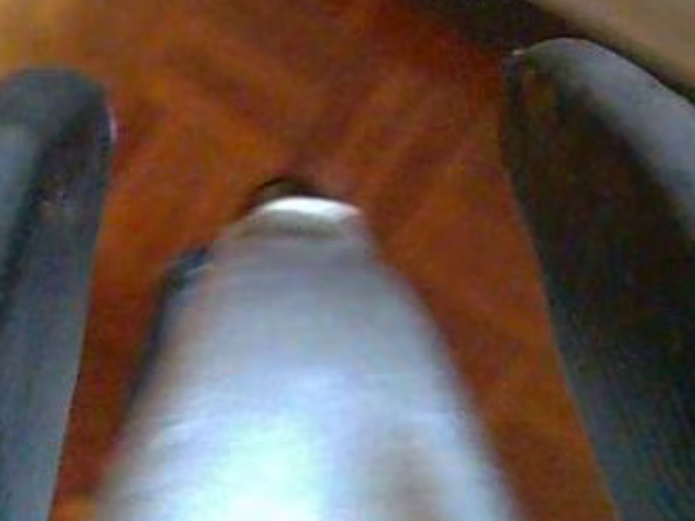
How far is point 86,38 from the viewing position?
0.617 metres

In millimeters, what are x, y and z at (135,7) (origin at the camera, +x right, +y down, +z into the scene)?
(-162, -192, 613)

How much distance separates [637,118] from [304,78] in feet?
1.865

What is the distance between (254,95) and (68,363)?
0.568 metres

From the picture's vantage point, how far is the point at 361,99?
627 millimetres

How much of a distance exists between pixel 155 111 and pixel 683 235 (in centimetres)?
60.0

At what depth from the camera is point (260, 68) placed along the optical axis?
24.53 inches

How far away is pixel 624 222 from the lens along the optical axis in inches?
2.85

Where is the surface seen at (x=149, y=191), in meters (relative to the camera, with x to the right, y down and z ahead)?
(-0.154, -0.053, 0.637)

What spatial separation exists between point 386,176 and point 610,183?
564 millimetres

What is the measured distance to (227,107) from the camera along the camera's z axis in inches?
24.72

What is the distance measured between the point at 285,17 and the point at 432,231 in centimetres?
19.5

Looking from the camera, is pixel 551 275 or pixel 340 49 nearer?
pixel 551 275

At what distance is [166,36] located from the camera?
0.619 metres

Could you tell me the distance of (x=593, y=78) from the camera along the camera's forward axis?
0.264 feet

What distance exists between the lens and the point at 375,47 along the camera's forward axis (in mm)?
619

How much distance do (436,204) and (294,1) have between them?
186mm

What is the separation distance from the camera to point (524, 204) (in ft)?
0.312

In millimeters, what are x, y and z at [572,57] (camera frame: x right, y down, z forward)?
(23, -21, 86)
